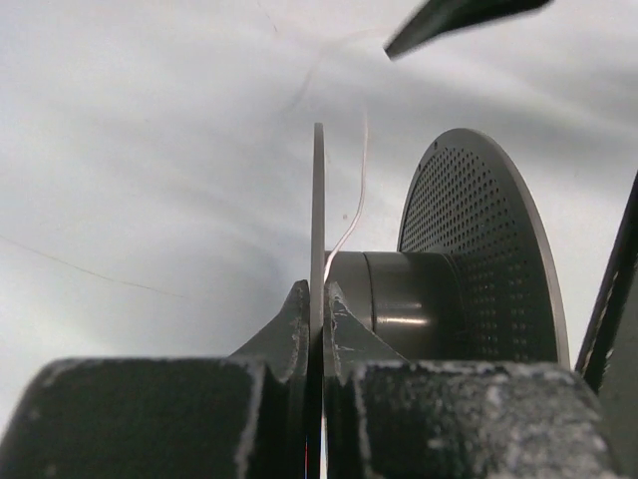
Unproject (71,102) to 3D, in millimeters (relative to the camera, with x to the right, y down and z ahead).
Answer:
(-252, -141, 387)

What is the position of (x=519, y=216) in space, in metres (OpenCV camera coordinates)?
(0.064, -0.009, 0.126)

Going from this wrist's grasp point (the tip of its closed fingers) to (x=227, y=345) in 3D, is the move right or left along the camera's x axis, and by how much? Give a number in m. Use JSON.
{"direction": "left", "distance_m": 0.083}

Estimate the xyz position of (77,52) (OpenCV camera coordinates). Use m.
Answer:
(-0.252, -0.195, 0.396)

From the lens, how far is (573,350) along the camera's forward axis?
1.167 ft

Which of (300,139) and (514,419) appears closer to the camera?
(514,419)

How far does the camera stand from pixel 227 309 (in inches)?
14.00

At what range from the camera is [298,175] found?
1.240 ft

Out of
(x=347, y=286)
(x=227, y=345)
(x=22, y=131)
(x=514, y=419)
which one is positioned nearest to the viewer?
(x=514, y=419)

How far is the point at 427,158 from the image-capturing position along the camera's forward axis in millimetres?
206

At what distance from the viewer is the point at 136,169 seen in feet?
1.24

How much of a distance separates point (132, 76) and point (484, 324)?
16.03 inches

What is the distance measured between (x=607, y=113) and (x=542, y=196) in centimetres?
11.7

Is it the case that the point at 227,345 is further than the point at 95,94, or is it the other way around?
the point at 95,94

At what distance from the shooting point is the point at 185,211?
37.0 cm

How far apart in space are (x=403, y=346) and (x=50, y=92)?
428 mm

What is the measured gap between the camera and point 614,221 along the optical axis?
0.38 metres

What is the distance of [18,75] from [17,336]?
260mm

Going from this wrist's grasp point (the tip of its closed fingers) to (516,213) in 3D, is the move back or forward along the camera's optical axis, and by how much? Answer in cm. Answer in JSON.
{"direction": "back", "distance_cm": 2.2}

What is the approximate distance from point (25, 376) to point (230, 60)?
35.4cm

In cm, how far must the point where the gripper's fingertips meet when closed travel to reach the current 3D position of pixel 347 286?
2.6

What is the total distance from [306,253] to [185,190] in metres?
0.13

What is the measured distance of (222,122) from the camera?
15.19 inches

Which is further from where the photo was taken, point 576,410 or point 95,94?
point 95,94

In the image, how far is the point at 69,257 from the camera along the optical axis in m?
0.36

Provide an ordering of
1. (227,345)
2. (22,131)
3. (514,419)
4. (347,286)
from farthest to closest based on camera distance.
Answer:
(22,131) > (227,345) > (347,286) > (514,419)

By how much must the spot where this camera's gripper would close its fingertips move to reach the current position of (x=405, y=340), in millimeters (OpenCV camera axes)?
(37, 24, 15)
